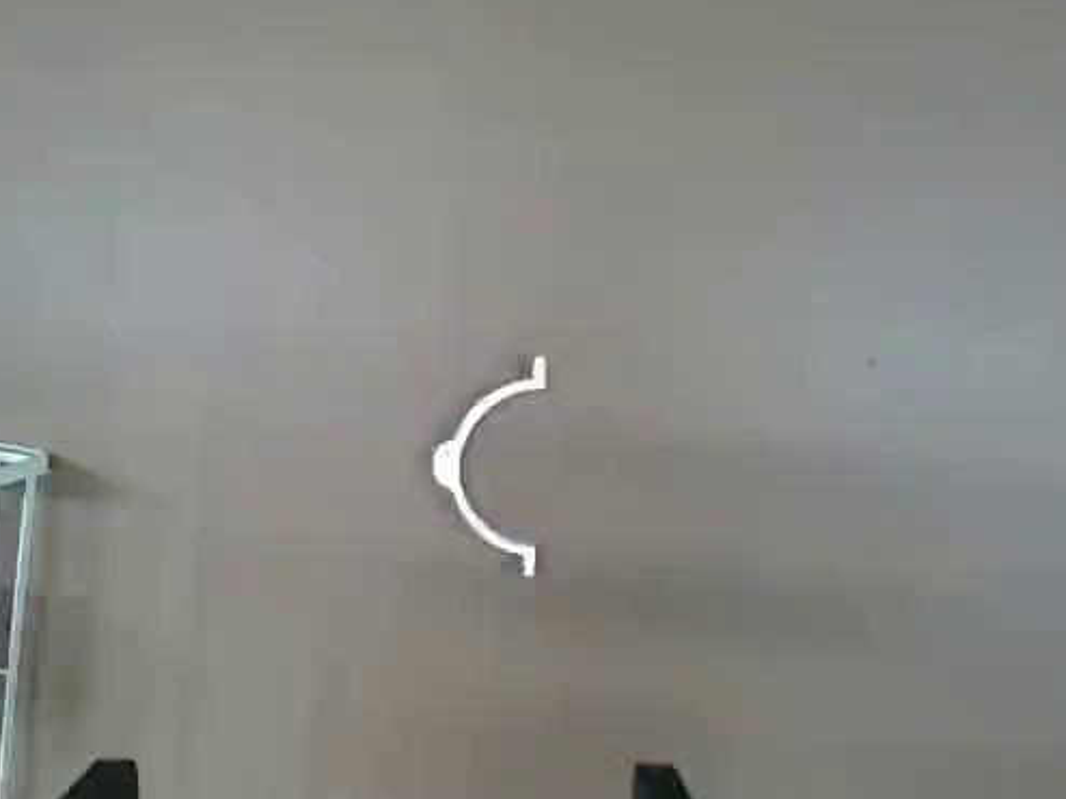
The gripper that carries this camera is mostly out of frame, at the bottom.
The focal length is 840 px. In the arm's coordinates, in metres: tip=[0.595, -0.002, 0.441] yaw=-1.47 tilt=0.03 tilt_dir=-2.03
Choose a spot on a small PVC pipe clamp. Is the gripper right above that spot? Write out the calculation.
Small PVC pipe clamp: pixel (447, 465)
Spot straight below the gripper: (420, 488)
Gap right in the picture ≈ 0.020 m
Gap up in the picture ≈ 0.017 m
Picture right, in the arm's axes = (cos(yaw), sin(yaw)) = (cos(-1.47), sin(-1.47)) = (0.101, -0.995)
Picture up, in the arm's axes = (-sin(yaw), cos(yaw)) = (0.995, 0.101)
Move = gap right × picture right + gap up × picture up = 0.020 × (0.101, -0.995) + 0.017 × (0.995, 0.101) = (0.019, -0.018) m
New position = tip + move = (0.595, -0.002) + (0.019, -0.018) = (0.614, -0.020) m
Distance to move = √(0.019² + (-0.018)²) = 0.026 m
Lined up (within 0.02 m)? 0.026 ≥ 0.02, so no
